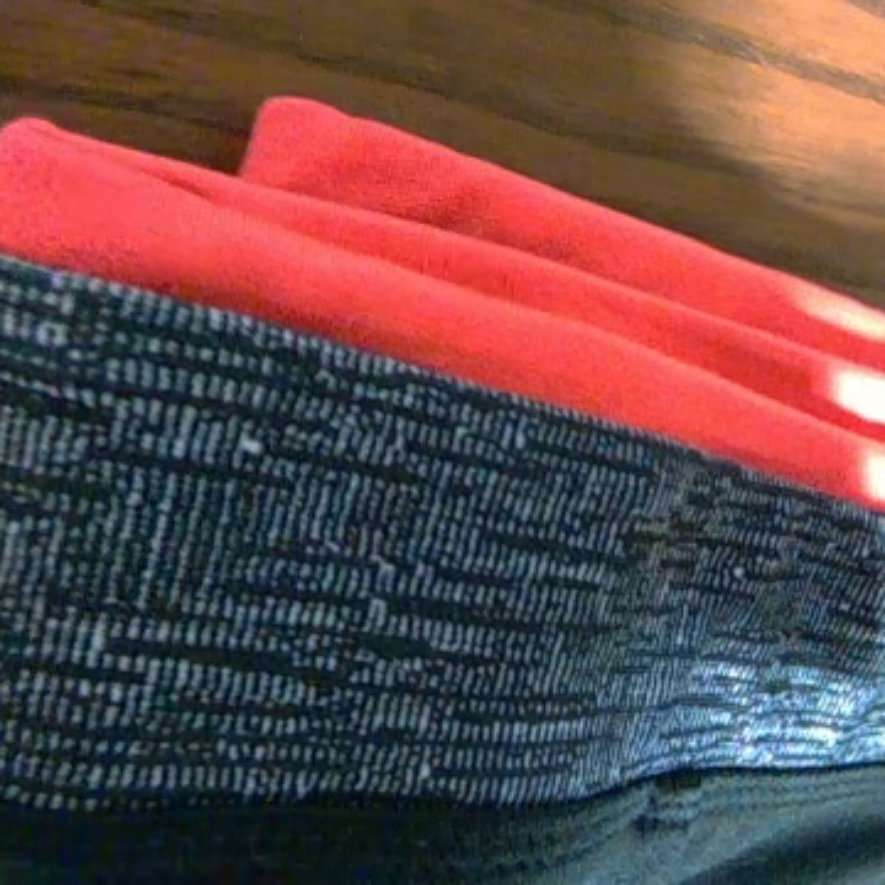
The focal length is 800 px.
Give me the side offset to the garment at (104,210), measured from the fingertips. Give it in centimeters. left by 3.3 cm
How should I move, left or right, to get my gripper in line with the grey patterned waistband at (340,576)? left
